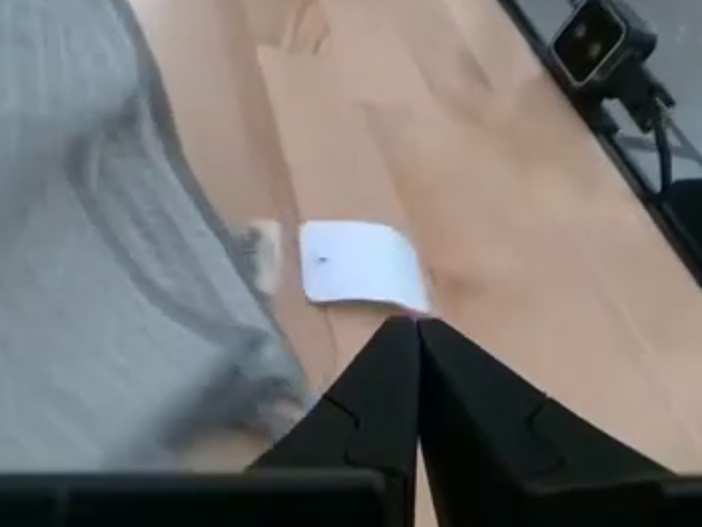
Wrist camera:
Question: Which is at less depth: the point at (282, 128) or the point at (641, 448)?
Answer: It's the point at (641, 448).

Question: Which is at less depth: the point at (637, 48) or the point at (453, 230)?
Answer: It's the point at (453, 230).

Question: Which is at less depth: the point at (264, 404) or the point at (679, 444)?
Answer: It's the point at (264, 404).

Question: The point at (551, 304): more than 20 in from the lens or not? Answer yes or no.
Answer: no

